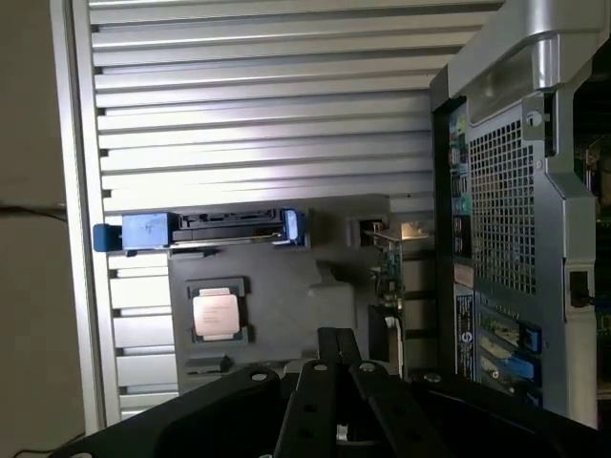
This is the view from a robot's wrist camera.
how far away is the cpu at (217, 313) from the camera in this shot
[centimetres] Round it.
35 cm.
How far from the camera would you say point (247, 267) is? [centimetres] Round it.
36 cm.
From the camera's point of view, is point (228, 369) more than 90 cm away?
Nope.
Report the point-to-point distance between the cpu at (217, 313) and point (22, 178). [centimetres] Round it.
119 cm.
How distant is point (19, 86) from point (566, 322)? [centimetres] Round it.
151 cm.
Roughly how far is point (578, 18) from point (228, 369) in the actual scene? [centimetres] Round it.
36 cm.
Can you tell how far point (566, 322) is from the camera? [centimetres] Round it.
20 cm.
